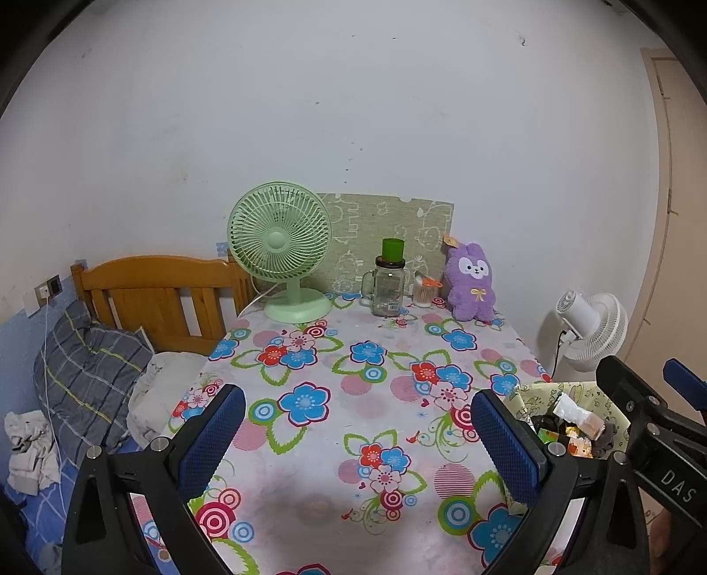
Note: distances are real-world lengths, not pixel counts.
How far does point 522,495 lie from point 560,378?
1.318 meters

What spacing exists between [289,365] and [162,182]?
0.701 m

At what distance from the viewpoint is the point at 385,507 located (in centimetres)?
25.7

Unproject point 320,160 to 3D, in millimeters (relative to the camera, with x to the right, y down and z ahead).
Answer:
(-93, -387, 628)

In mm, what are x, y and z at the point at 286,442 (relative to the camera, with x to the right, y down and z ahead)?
(-98, 185, 337)

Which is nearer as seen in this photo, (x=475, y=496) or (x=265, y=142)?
(x=475, y=496)

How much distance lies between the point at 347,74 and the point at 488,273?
65.5 cm

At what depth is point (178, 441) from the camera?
66mm

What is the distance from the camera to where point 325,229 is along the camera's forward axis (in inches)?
20.56

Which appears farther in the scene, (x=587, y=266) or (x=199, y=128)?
(x=587, y=266)

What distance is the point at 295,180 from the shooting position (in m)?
0.651

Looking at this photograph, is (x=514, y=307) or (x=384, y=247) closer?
(x=384, y=247)

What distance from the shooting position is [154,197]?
25.01 inches

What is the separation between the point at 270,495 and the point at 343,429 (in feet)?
0.474

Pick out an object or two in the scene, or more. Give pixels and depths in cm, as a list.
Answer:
- worktop [336, 442]: 34.5 cm

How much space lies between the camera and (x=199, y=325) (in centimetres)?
81.8

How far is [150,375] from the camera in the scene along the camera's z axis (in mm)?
613

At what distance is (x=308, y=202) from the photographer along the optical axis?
0.483 meters
